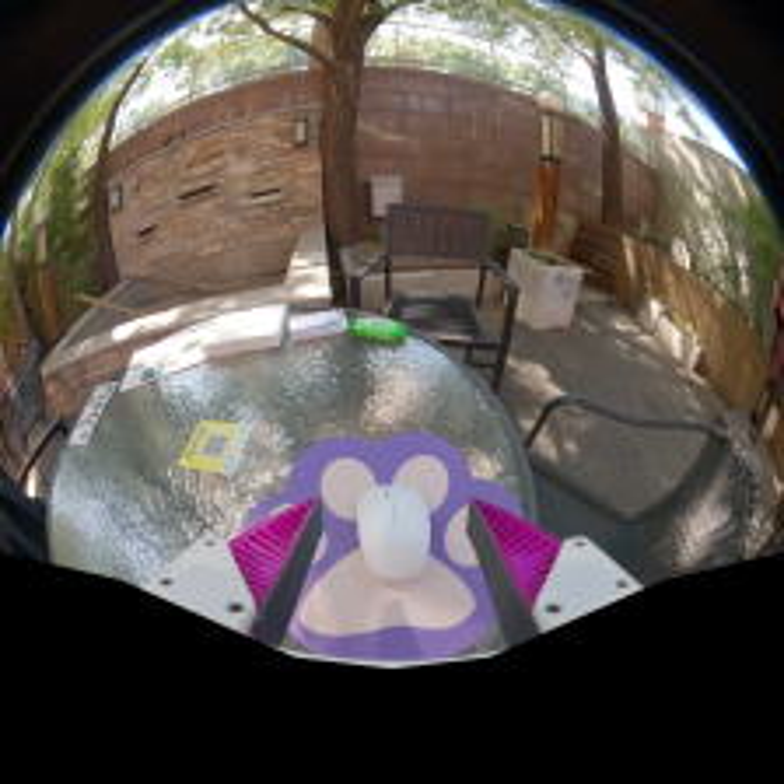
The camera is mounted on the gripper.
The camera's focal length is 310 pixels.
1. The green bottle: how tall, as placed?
2.1cm
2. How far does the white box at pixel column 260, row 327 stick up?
2.8cm
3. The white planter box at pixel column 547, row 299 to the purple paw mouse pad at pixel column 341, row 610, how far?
226.1cm
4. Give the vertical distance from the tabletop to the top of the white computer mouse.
5.1cm
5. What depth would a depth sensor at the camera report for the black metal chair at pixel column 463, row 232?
124.4cm
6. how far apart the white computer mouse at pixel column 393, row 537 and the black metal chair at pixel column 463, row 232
136.5cm
